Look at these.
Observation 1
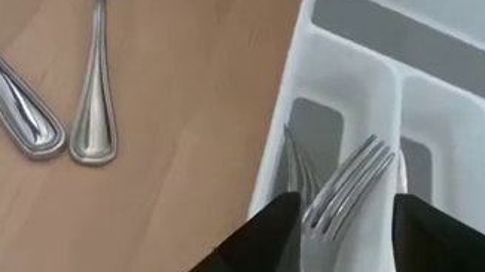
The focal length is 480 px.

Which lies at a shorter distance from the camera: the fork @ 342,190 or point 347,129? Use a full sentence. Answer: Comparing the fork @ 342,190 with point 347,129, the nearer to the camera is the fork @ 342,190.
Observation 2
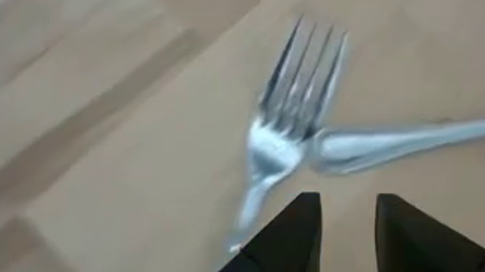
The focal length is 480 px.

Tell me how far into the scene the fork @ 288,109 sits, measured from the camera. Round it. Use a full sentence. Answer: The camera sees the fork @ 288,109 at a depth of 22 cm.
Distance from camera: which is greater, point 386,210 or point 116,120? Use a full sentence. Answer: Ranking point 386,210 and point 116,120 by depth, the farther comes out as point 116,120.
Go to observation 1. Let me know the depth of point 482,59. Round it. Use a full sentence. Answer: Relative to the camera, point 482,59 sits at a depth of 35 cm.
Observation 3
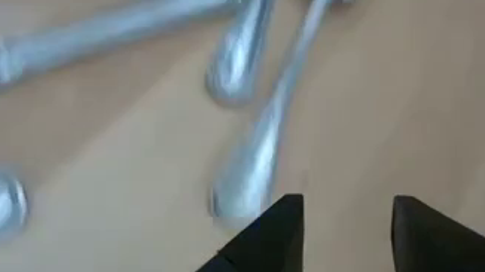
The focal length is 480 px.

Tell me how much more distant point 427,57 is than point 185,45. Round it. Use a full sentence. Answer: Point 427,57 is farther from the camera than point 185,45 by 4 cm.
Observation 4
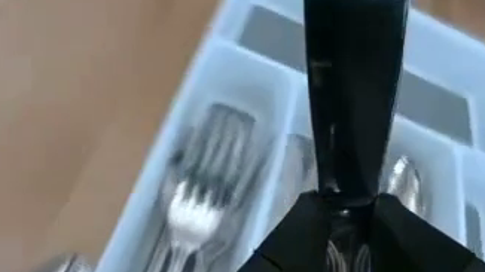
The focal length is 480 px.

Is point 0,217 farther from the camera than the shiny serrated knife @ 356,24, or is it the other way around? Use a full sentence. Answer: Comparing how far point 0,217 and the shiny serrated knife @ 356,24 are from the camera, the farther is point 0,217.
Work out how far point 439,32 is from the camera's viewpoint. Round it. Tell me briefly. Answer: Point 439,32 has a depth from the camera of 38 cm.
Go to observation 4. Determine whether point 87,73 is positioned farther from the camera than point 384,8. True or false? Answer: True.
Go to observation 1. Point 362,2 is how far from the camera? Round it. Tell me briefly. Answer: In camera coordinates, point 362,2 has a depth of 34 cm.
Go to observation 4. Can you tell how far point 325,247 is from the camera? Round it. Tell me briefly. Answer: Measured from the camera, point 325,247 is 8 cm away.
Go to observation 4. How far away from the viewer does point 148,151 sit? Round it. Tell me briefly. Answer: Measured from the camera, point 148,151 is 29 cm away.
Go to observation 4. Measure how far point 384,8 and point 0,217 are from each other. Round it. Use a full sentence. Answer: The direct distance between point 384,8 and point 0,217 works out to 23 cm.
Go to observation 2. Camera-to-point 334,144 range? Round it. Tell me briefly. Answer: The scene depth at point 334,144 is 21 cm.
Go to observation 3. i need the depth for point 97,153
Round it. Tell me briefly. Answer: Along the camera's viewing axis, point 97,153 is 18 cm out.
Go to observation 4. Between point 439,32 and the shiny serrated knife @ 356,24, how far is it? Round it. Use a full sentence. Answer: The straight-line distance between the shiny serrated knife @ 356,24 and point 439,32 is 34 cm.
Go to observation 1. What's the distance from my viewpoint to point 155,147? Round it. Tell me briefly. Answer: The depth of point 155,147 is 24 cm.
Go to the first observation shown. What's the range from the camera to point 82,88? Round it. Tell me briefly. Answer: The distance between the lens and point 82,88 is 25 cm.
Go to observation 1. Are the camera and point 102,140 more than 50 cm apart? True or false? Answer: False.
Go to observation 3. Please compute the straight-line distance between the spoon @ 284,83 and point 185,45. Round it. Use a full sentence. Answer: In the real scene, the spoon @ 284,83 and point 185,45 are separated by 5 cm, point to point.
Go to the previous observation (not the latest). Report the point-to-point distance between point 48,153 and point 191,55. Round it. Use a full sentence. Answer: The segment joining point 48,153 and point 191,55 has a length of 7 cm.
